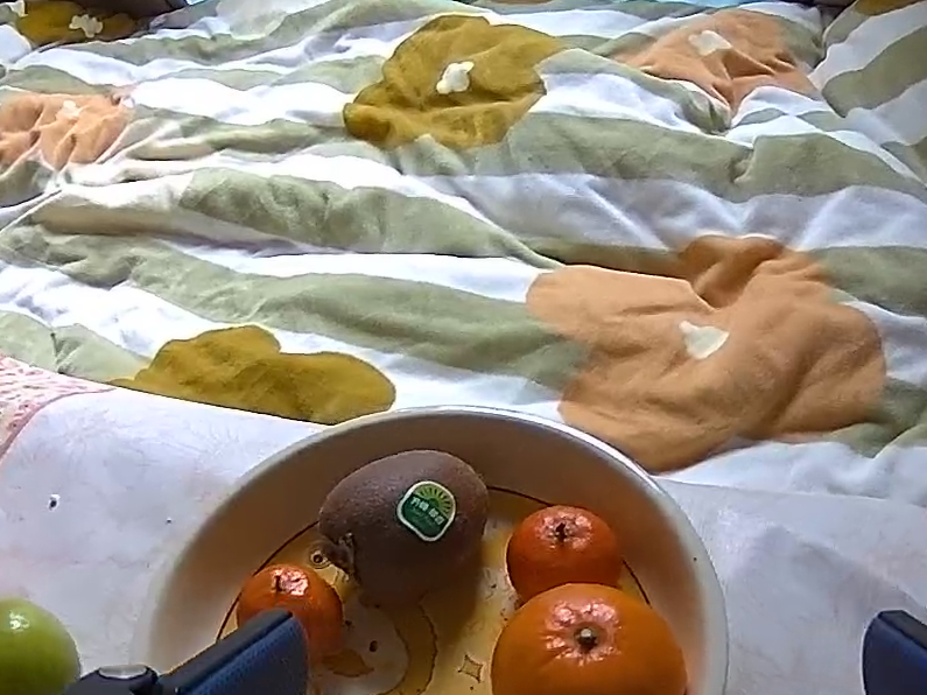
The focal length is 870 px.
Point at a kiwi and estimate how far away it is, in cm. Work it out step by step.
Location: (400, 524)
Edge pixels: (334, 561), (483, 482)
Size in pixels = sqrt((483 - 334)^2 + (561 - 482)^2) = 169 px
Actual size ≈ 6.0 cm
Depth = focal length * actual size / size in pixels = 870 * 6.0 / 169 = 30.9 cm
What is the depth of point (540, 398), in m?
0.629
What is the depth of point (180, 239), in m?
0.828
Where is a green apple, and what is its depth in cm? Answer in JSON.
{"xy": [12, 651], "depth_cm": 25.0}
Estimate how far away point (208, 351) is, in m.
0.705
